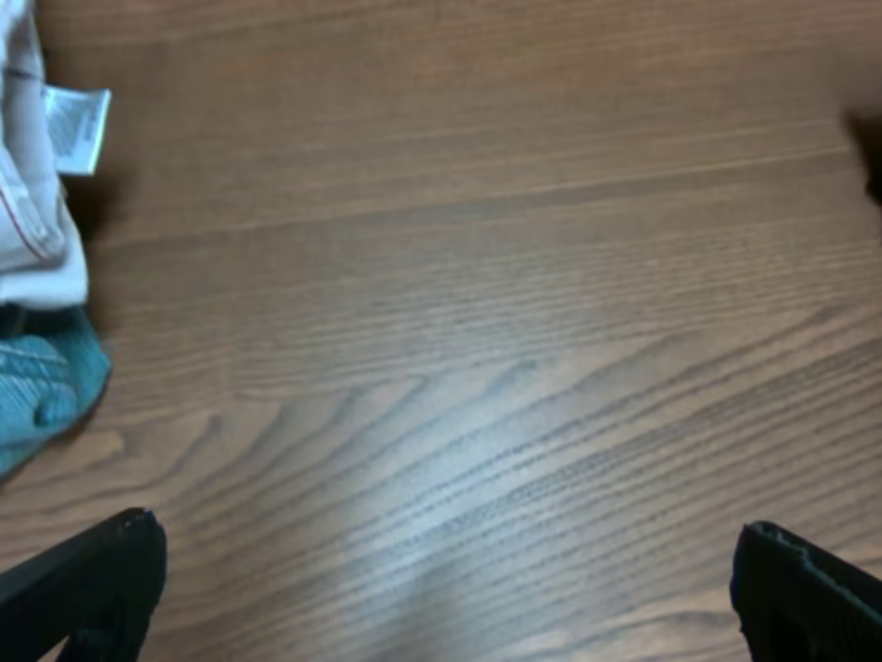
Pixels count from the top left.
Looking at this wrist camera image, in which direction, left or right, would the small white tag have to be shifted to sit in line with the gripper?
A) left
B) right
B) right
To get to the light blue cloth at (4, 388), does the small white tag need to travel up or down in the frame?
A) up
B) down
B) down
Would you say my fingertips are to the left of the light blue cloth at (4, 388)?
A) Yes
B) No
B) No
